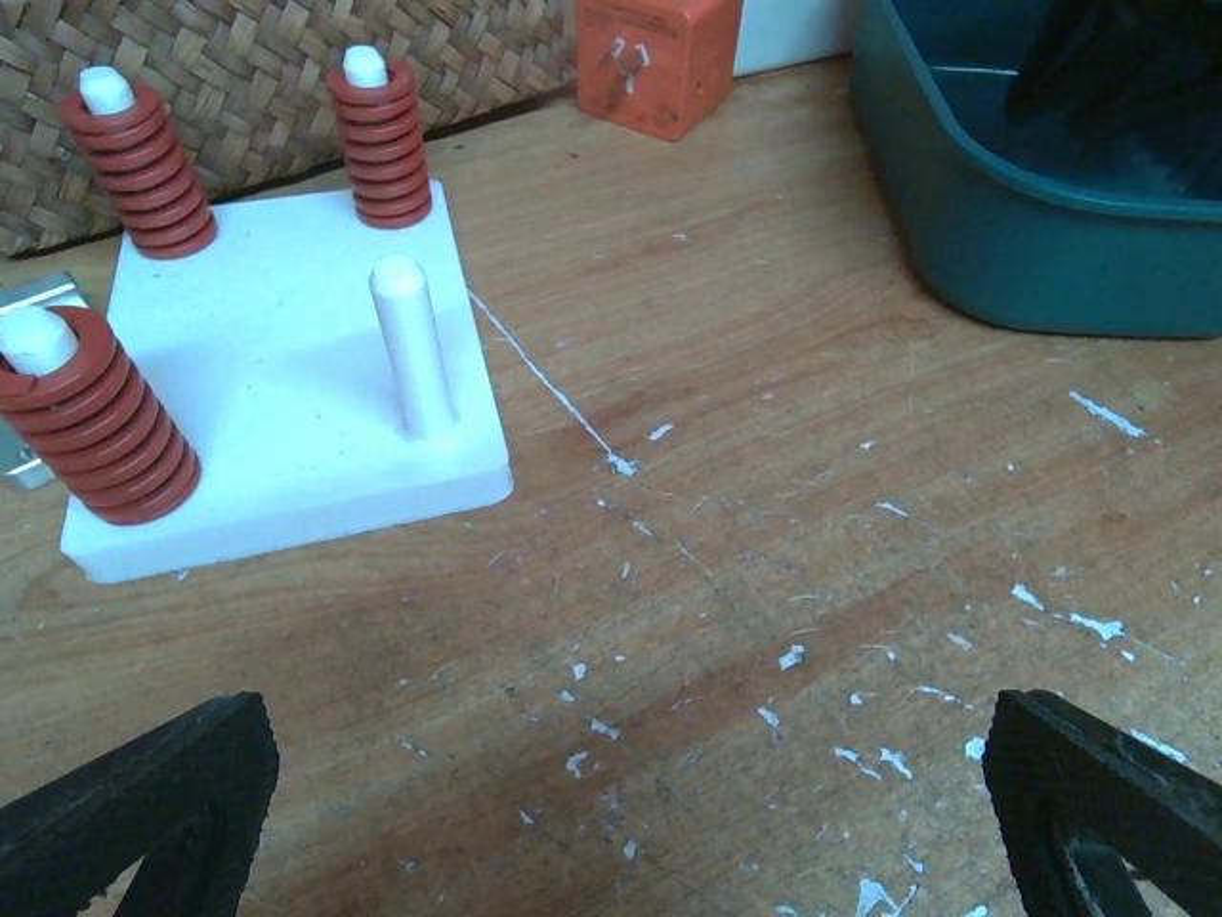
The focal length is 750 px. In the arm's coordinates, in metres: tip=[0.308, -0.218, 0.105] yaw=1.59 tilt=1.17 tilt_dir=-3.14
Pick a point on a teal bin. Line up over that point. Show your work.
Teal bin: at (1033, 230)
Going straight down, the gripper lands at: (614, 890)
Offset right in the picture: about 0.137 m
Offset up in the picture: about 0.185 m
Picture right, in the arm's axes = (cos(yaw), sin(yaw)) = (cos(1.59), sin(1.59)) = (-0.019, 1.000)
Picture up, in the arm's axes = (-sin(yaw), cos(yaw)) = (-1.000, -0.019)
Move = offset right * picture right + offset up * picture up = 0.137 * (-0.019, 1.000) + 0.185 * (-1.000, -0.019) = (-0.188, 0.133) m
New position = tip + move = (0.308, -0.218) + (-0.188, 0.133) = (0.120, -0.085) m
Length of the move = sqrt((-0.188)^2 + 0.133^2) = 0.230 m
Lined up before the move (within 0.02 m)? 0.230 >= 0.02, so no
